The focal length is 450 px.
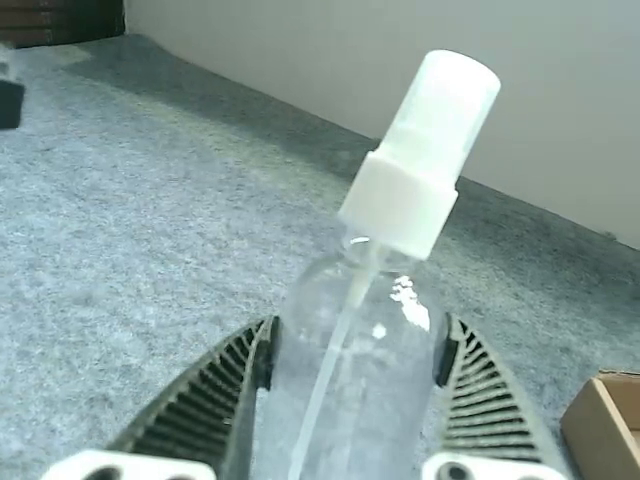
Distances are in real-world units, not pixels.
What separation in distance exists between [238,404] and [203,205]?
29.0 cm

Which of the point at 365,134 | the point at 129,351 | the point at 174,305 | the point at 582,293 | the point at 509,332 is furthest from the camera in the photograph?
the point at 365,134

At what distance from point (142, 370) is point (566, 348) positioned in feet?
0.843

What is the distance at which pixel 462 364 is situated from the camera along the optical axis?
0.099 meters

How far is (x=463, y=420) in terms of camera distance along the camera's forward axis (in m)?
0.087

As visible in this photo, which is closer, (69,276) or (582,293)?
(69,276)

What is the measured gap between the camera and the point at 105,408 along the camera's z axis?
21.4cm

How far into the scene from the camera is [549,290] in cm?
33.9

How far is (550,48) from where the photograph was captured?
0.380 m

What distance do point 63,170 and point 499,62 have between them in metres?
0.384

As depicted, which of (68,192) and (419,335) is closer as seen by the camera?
(419,335)

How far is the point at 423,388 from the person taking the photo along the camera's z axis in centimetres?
10.3

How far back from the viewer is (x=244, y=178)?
1.311ft

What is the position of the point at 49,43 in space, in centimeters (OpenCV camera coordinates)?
(-36.6, -25.6, 58.4)

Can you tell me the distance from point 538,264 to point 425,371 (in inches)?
11.78

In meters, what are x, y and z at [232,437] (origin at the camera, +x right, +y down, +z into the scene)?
(-0.017, 0.034, 0.078)

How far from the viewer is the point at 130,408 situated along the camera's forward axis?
0.709ft

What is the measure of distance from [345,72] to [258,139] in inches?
4.89

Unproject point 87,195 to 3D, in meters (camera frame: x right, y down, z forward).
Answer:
(-0.186, -0.035, 0.345)

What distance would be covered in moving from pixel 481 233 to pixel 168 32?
1.659ft

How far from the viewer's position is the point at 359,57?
47.8 cm

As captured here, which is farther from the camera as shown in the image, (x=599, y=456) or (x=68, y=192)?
(x=68, y=192)

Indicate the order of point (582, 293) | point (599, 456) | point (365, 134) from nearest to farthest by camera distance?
1. point (599, 456)
2. point (582, 293)
3. point (365, 134)
